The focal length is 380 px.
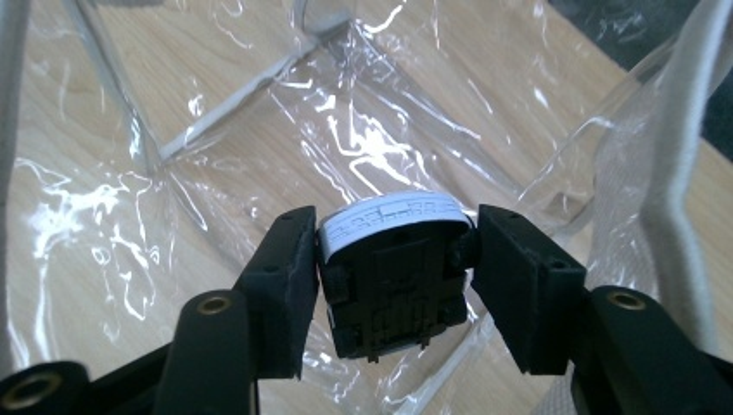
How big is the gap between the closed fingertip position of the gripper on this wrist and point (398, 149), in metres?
0.177

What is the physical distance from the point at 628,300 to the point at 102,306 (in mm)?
278

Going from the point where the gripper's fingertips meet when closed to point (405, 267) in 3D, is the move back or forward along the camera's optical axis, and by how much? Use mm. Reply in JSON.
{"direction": "back", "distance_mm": 17}

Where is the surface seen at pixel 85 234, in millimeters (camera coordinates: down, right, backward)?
(17, -185, -247)

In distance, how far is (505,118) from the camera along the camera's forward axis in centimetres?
29.6

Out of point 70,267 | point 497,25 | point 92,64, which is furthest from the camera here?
point 497,25

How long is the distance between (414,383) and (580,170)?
0.667 feet

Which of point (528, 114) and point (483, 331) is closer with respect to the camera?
point (483, 331)

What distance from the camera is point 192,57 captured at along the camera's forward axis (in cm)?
28.3

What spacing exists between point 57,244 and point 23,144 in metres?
0.078

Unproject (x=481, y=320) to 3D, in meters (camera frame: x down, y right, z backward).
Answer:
(0.075, 0.078, -0.249)

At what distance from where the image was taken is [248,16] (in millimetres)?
296

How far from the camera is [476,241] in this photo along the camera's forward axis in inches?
3.82

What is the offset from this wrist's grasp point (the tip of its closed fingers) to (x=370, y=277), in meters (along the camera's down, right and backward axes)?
(0.009, -0.008, 0.019)

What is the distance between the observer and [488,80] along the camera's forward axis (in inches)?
11.93

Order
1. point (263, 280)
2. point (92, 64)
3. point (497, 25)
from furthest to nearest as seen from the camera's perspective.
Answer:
point (497, 25) → point (92, 64) → point (263, 280)

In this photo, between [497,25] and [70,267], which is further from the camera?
[497,25]

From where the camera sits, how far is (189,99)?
0.275 m

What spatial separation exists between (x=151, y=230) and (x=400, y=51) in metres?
0.229

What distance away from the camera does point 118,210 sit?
0.253m

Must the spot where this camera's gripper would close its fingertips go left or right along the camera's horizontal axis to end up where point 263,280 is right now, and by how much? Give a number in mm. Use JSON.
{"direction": "left", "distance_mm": 28}

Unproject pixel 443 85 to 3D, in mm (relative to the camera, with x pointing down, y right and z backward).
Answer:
(-98, 62, -298)

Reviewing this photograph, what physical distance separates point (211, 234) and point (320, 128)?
0.353 feet

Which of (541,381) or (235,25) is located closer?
(541,381)

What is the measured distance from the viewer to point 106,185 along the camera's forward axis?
10.08 inches

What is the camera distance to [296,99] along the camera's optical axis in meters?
0.283

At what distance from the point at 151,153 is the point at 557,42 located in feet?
1.104
